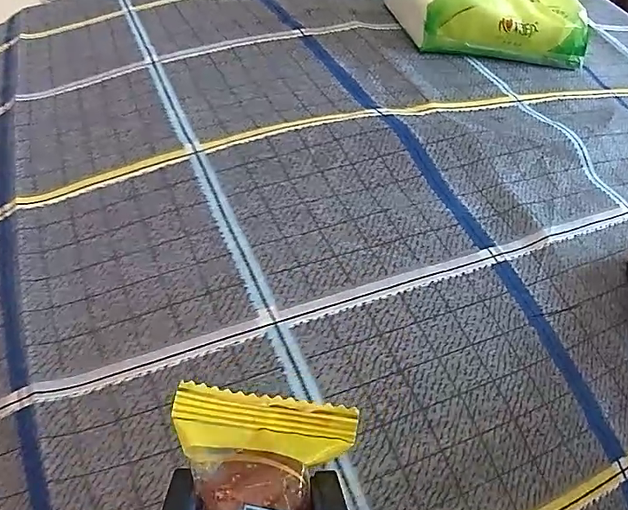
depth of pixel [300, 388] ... 0.185 m
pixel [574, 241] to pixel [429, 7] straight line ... 0.180 m
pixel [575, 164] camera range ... 0.282 m
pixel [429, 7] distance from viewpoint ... 0.319 m
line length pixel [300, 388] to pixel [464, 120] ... 0.190 m
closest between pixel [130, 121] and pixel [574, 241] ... Pixel [574, 241]
